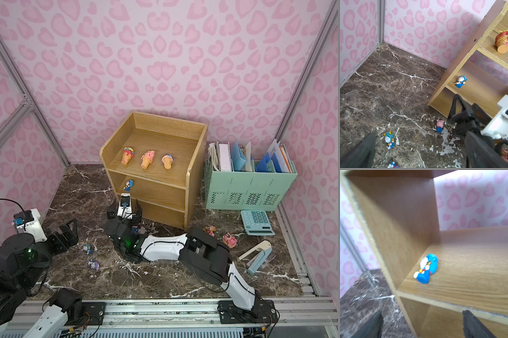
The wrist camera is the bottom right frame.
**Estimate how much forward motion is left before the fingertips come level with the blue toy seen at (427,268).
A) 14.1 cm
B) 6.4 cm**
B

